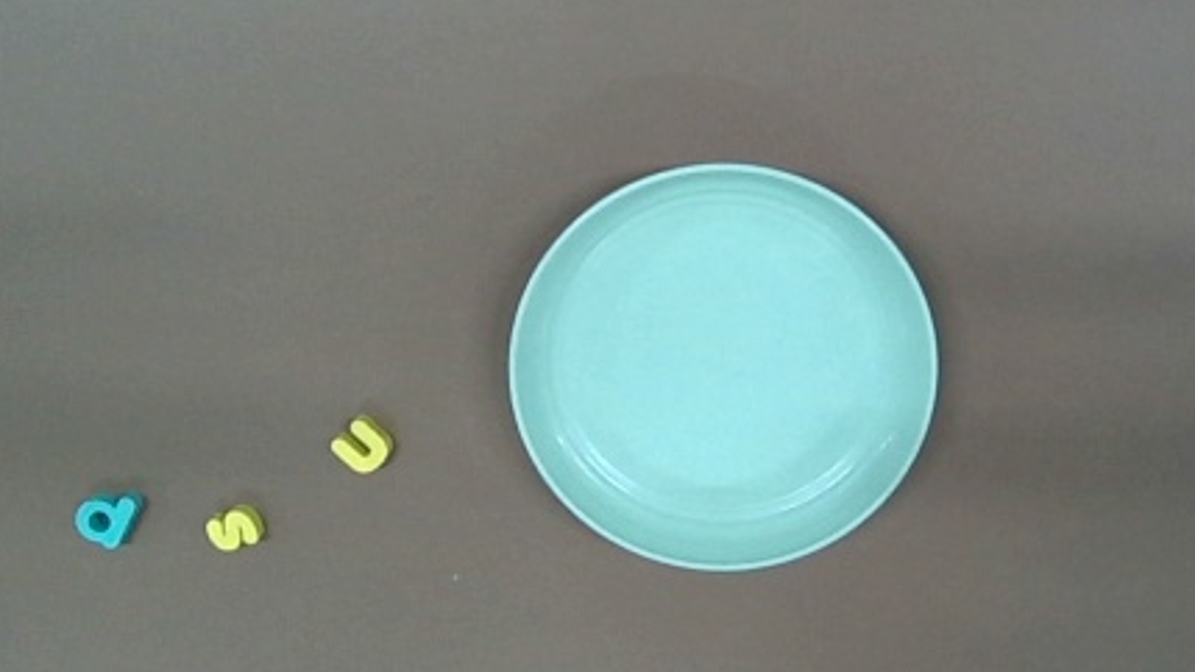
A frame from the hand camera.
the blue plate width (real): 7.7 inches
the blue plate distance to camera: 20.4 inches
